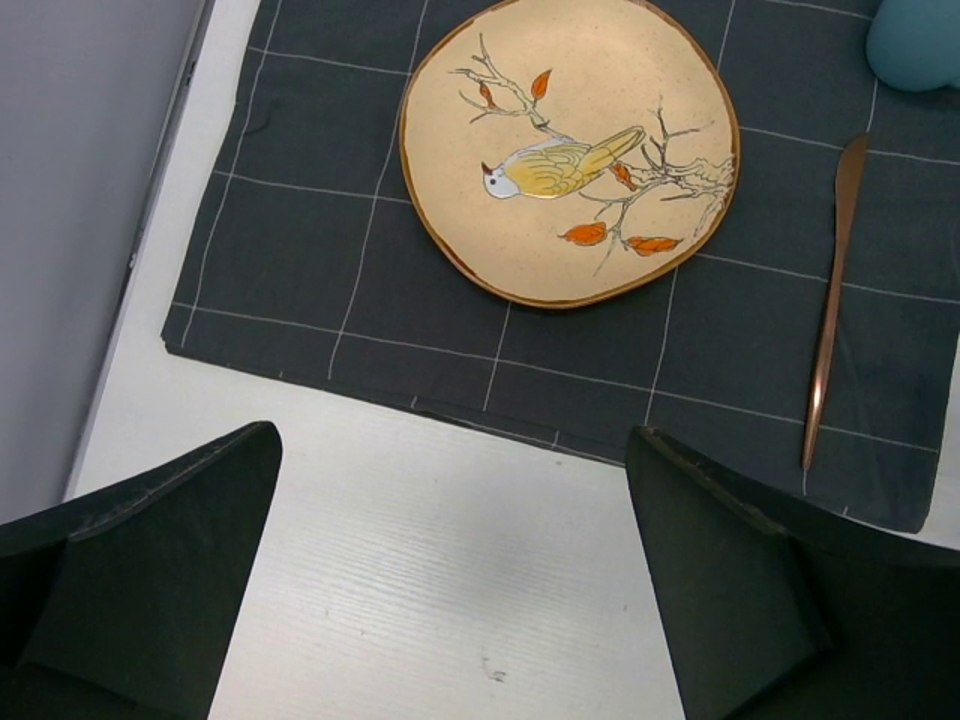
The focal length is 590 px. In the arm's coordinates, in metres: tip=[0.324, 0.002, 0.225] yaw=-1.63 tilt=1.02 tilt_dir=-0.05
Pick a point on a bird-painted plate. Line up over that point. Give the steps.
Bird-painted plate: pixel (572, 138)
Spot straight below the gripper: (473, 445)
Offset right in the image ≈ 0.061 m
Offset up in the image ≈ 0.188 m
Image right, in the arm's axes = (cos(yaw), sin(yaw)) = (cos(-1.63), sin(-1.63)) = (-0.059, -0.998)
Image up, in the arm's axes = (-sin(yaw), cos(yaw)) = (0.998, -0.059)
Move = offset right * image right + offset up * image up = 0.061 * (-0.059, -0.998) + 0.188 * (0.998, -0.059) = (0.184, -0.072) m
Goal = tip + move = (0.324, 0.002) + (0.184, -0.072) = (0.508, -0.070) m
Length of the move = sqrt(0.184^2 + (-0.072)^2) = 0.198 m
Already lined up (within 0.02 m)? 0.198 >= 0.02, so no
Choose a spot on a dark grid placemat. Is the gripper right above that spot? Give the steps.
Dark grid placemat: pixel (318, 285)
Spot straight below the gripper: (473, 445)
Offset right in the image ≈ -0.097 m
Offset up in the image ≈ 0.098 m
Image right, in the arm's axes = (cos(yaw), sin(yaw)) = (cos(-1.63), sin(-1.63)) = (-0.059, -0.998)
Image up, in the arm's axes = (-sin(yaw), cos(yaw)) = (0.998, -0.059)
Move = offset right * image right + offset up * image up = -0.097 * (-0.059, -0.998) + 0.098 * (0.998, -0.059) = (0.104, 0.091) m
Goal = tip + move = (0.324, 0.002) + (0.104, 0.091) = (0.428, 0.093) m
Length of the move = sqrt(0.104^2 + 0.091^2) = 0.138 m
Lined up (within 0.02 m)? 0.138 >= 0.02, so no
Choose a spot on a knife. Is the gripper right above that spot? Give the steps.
Knife: pixel (855, 153)
Spot straight below the gripper: (473, 445)
Offset right in the image ≈ 0.237 m
Offset up in the image ≈ 0.178 m
Image right, in the arm's axes = (cos(yaw), sin(yaw)) = (cos(-1.63), sin(-1.63)) = (-0.059, -0.998)
Image up, in the arm's axes = (-sin(yaw), cos(yaw)) = (0.998, -0.059)
Move = offset right * image right + offset up * image up = 0.237 * (-0.059, -0.998) + 0.178 * (0.998, -0.059) = (0.164, -0.247) m
Goal = tip + move = (0.324, 0.002) + (0.164, -0.247) = (0.488, -0.245) m
Length of the move = sqrt(0.164^2 + (-0.247)^2) = 0.296 m
Lined up (within 0.02 m)? 0.296 >= 0.02, so no
